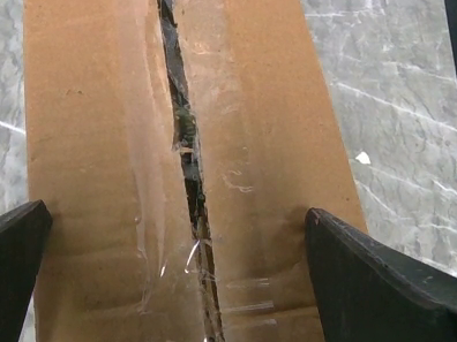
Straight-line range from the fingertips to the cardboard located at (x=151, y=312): 3.1 cm.
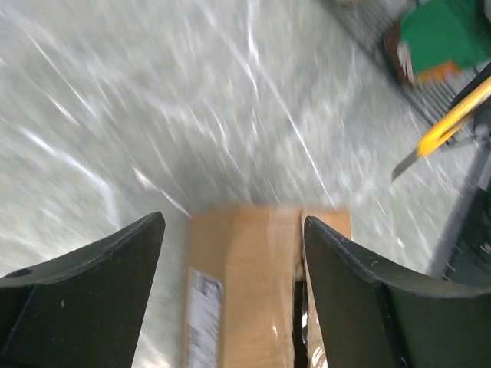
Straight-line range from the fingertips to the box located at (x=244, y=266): 7.7 cm.
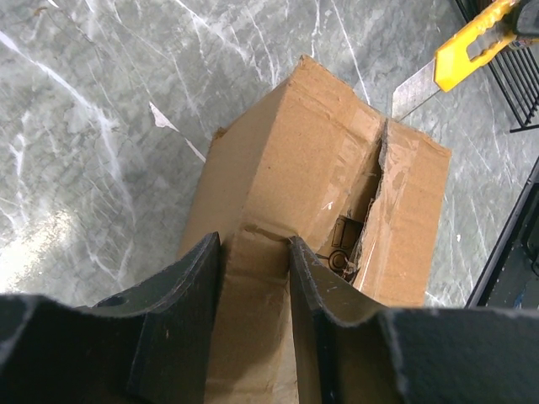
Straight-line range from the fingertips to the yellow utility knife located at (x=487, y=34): 15.3 cm.
